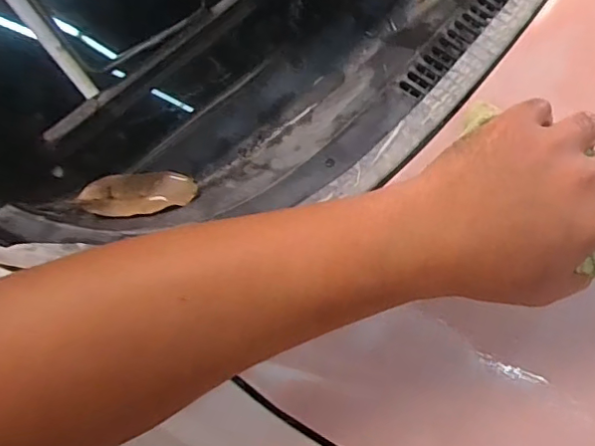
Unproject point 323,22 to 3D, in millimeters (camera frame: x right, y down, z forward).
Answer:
(18, -131, 361)

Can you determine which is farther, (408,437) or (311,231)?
(408,437)

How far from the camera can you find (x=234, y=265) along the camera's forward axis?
0.244m

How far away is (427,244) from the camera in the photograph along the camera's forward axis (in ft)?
0.832

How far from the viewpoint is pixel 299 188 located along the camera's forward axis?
328mm

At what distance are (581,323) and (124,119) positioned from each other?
0.977 feet

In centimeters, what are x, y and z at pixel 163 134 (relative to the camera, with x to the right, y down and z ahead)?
(-7.6, -5.2, 34.0)

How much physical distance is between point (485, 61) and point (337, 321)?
201 mm

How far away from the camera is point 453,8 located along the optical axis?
0.352 meters

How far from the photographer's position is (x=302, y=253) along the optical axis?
0.244m

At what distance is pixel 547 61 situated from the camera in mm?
341

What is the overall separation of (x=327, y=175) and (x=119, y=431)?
0.168 metres

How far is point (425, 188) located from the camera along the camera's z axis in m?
0.264

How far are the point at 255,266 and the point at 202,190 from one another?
109 mm

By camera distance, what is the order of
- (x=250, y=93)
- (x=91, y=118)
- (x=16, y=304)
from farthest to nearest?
(x=250, y=93), (x=91, y=118), (x=16, y=304)

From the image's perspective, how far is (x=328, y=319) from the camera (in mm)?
261

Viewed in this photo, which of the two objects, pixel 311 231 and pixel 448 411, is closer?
pixel 311 231

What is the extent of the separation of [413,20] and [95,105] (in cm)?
20.8

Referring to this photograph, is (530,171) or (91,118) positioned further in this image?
(91,118)

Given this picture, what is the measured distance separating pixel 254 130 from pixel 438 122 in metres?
0.115

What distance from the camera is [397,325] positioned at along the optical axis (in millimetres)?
322

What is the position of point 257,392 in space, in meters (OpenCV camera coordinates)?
(-0.020, 0.093, 0.315)

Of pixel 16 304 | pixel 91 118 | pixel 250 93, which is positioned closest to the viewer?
pixel 16 304
